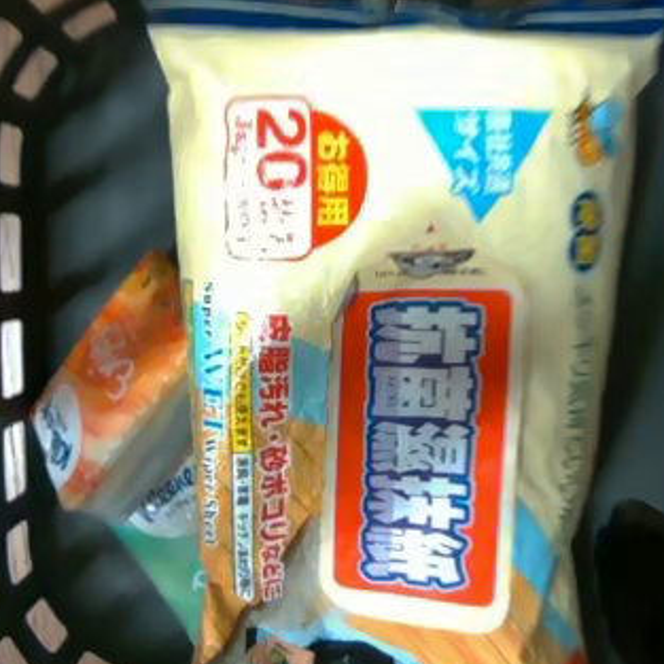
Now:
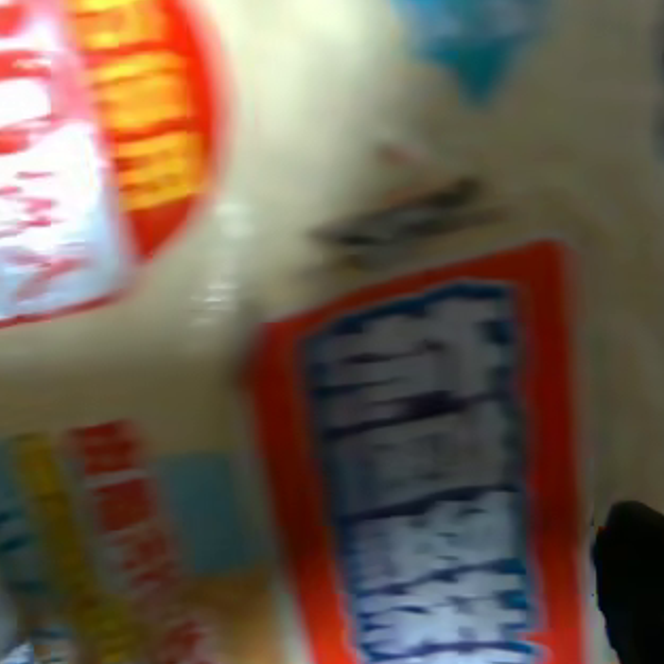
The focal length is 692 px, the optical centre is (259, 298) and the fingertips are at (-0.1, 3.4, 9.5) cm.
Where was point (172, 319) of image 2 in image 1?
[322, 276]
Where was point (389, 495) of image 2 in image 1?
[401, 410]
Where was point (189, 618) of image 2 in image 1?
[284, 445]
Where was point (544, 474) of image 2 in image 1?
[486, 422]
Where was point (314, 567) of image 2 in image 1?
[352, 444]
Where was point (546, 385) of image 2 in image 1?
[494, 368]
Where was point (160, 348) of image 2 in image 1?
[313, 288]
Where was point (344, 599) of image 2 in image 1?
[364, 473]
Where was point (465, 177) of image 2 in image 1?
[467, 249]
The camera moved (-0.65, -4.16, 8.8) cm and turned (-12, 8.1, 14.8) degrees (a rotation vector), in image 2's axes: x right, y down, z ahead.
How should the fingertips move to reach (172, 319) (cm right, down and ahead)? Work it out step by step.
Same point in image 1: (322, 276)
Lens distortion: small
With the camera's turn undone = (322, 276) rotated by (12, -8.1, -14.8) degrees = (198, 126)
Disparity in y = 126 − 319 = -193 px
Pixels from centre = 126 − 298 = -172 px
Depth = (focal length × move down − pixels from centre × move ahead) / disparity = (692 × (-4.16) − (-172) × 8.8) / (-193) = (-2878.72 − (-1513.6)) / (-193) = -1365.12 / (-193) = 7.1 cm
Right of the camera = (x − centre x) × depth / focal length = (172 − 259) × 7.1 / 692 = -0.9 cm
Down from the camera = (y − centre y) × depth / focal length = (319 − 298) × 7.1 / 692 = 0.2 cm
Offset = (right, down, depth) − fingertips = (-0.9, 0.2, 7.1) − (-0.1, 3.4, 9.5) = (-0.8, -3.2, -2.4) cm
Would the fingertips close on that exact spot? no
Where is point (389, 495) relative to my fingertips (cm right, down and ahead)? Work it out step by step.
Same point in image 1: (401, 410)
Lens distortion: small
With the camera's turn undone = (401, 410) rotated by (12, -8.1, -14.8) degrees = (306, 238)
Disparity in y = 238 − 495 = -257 px
Pixels from centre = 238 − 298 = -60 px
Depth = (focal length × move down − pixels from centre × move ahead) / disparity = (692 × (-4.16) − (-60) × 8.8) / (-257) = (-2878.72 − (-528)) / (-257) = -2350.72 / (-257) = 9.1 cm
Right of the camera = (x − centre x) × depth / focal length = (389 − 259) × 9.1 / 692 = 1.7 cm
Down from the camera = (y − centre y) × depth / focal length = (495 − 298) × 9.1 / 692 = 2.6 cm
Offset = (right, down, depth) − fingertips = (1.7, 2.6, 9.1) − (-0.1, 3.4, 9.5) = (1.8, -0.8, -0.4) cm
Would the fingertips close on that exact spot? yes
